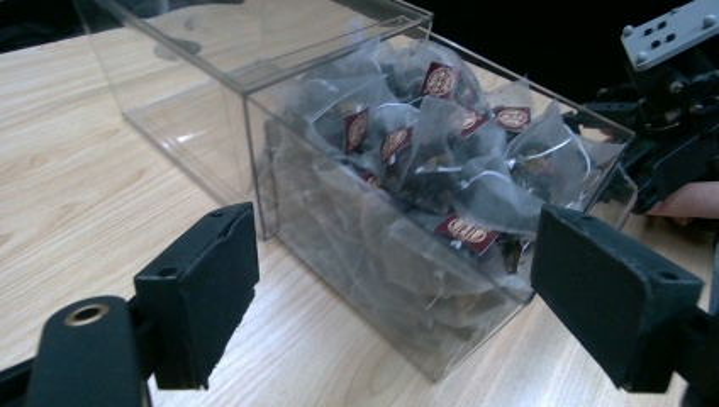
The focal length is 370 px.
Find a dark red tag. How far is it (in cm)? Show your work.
Position in the image: (475, 238)
Edge pixels: (443, 221), (488, 243)
Size in pixels = √((488 − 443)² + (243 − 221)²) = 50 px
Actual size ≈ 2.0 cm
Distance = focal length × actual size / size in pixels = 370 × 2.0 / 50 = 14.8 cm
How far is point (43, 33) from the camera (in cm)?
157.8
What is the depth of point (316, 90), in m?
0.174
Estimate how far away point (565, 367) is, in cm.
20.4
